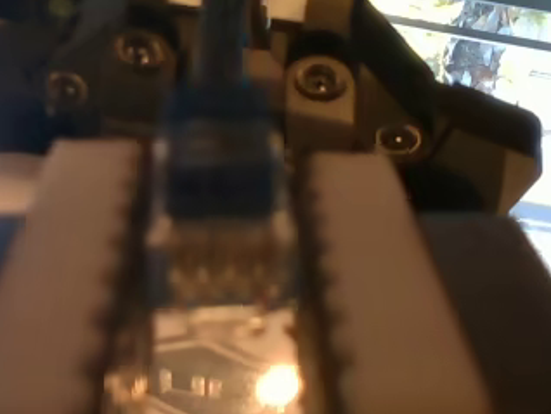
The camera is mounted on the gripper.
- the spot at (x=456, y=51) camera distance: 230.4 cm
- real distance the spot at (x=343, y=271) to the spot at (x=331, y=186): 1.8 cm
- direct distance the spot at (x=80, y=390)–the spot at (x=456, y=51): 229.1 cm
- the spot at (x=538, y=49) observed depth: 225.4 cm
